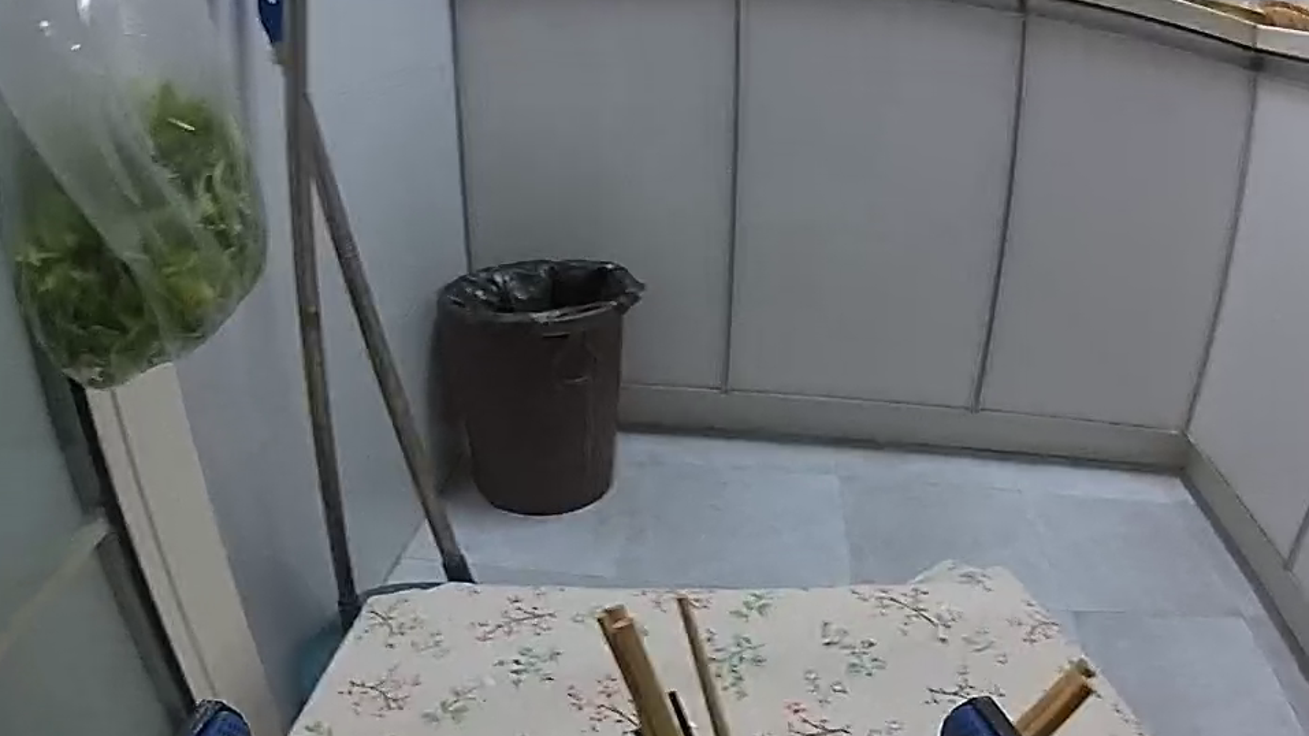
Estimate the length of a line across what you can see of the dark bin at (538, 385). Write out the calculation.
Physical size ~ 36.6 cm
Opposite edges: (504, 510), (545, 259)
Size in pixels = sqrt((545 - 504)**2 + (510 - 259)**2) = 254 px
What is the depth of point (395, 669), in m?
0.55
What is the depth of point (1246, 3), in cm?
98.0
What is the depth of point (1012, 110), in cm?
100.0
